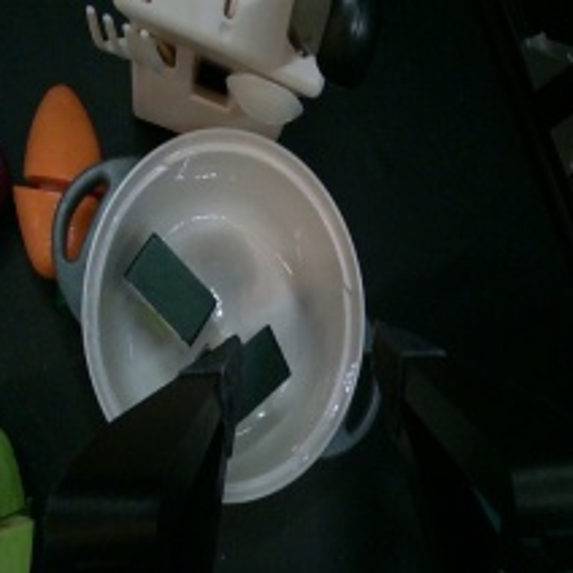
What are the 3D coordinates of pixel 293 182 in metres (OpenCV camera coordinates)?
(0.003, -0.034, 0.187)

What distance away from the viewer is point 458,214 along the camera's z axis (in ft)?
0.948

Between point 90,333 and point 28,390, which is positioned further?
point 28,390

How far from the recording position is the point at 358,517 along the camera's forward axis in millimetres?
234

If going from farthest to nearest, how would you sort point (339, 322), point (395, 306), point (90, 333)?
point (395, 306) → point (339, 322) → point (90, 333)

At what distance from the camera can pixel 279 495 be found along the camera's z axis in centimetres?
22.3

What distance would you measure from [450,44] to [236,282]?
0.220 meters

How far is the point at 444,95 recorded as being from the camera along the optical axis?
303 millimetres

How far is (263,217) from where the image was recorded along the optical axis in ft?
0.685

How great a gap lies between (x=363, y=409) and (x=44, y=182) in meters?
0.159

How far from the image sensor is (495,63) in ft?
1.061

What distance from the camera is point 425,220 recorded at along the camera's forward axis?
11.02 inches

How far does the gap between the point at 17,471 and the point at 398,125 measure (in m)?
0.259

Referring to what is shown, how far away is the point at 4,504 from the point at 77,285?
71mm

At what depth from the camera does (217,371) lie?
0.116 meters

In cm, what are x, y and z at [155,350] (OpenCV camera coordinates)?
(-5.8, 2.1, 18.8)

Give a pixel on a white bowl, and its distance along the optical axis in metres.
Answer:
[306,252], 0.202 metres

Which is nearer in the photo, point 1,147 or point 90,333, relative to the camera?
point 90,333
